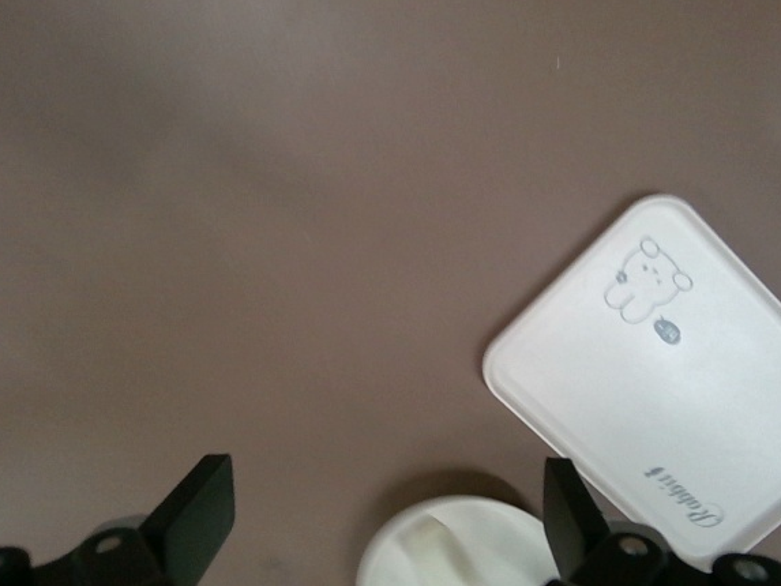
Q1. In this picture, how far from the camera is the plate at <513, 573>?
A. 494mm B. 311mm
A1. A. 494mm

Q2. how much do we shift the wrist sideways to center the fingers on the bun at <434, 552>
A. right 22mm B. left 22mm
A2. A. right 22mm

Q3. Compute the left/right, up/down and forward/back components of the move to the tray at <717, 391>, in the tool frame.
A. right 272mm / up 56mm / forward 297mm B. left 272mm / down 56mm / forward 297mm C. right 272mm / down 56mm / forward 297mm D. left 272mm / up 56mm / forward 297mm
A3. C. right 272mm / down 56mm / forward 297mm

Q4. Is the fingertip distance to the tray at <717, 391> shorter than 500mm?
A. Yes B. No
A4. A. Yes

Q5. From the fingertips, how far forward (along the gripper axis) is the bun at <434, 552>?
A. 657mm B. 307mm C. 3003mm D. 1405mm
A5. B. 307mm

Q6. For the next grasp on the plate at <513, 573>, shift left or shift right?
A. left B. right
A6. B. right

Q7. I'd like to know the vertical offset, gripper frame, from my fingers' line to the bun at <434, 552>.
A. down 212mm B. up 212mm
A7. A. down 212mm

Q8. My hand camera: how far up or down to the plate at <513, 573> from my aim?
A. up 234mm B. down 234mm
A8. B. down 234mm

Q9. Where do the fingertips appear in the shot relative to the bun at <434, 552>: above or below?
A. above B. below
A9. A. above

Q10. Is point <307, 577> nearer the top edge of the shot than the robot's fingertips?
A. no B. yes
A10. A. no

